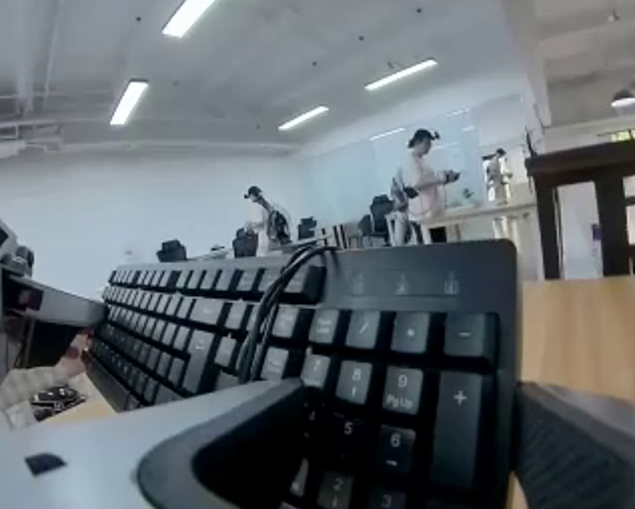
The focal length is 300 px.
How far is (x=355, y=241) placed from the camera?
6.442 metres

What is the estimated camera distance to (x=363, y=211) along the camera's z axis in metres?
6.308

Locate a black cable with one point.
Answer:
(263, 323)

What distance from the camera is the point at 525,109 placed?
3962 millimetres

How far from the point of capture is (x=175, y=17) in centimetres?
210.0

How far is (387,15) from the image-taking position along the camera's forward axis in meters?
3.587

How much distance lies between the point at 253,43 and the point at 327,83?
201.5 centimetres

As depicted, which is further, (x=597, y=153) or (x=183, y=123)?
(x=183, y=123)

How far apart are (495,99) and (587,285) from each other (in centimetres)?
540.1

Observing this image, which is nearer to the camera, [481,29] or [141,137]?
[481,29]

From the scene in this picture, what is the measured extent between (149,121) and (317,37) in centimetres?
325.3

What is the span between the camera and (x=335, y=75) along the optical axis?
5.316 meters

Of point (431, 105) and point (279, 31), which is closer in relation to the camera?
point (279, 31)

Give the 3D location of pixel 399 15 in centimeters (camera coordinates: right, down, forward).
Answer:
(100.9, -355.5, 357.8)

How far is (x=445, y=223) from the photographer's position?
231.7 centimetres

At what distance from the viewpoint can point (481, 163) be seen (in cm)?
461.7

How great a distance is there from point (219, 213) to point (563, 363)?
6.497 m

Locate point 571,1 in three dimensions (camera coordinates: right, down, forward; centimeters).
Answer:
(342.5, -378.2, 245.1)
